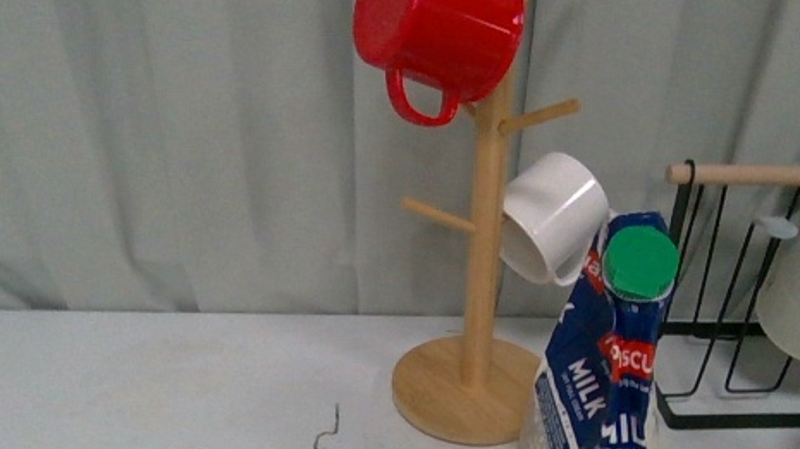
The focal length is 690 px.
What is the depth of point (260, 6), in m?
0.459
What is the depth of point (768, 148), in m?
0.520
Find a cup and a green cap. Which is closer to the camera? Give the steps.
Cup: pixel (437, 21), depth ≈ 34.4 cm
Green cap: pixel (640, 253), depth ≈ 29.0 cm
Depths: 29.0 < 34.4
Closer: green cap
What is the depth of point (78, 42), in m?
0.469
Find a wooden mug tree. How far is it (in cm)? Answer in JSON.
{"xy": [460, 386], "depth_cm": 51.8}
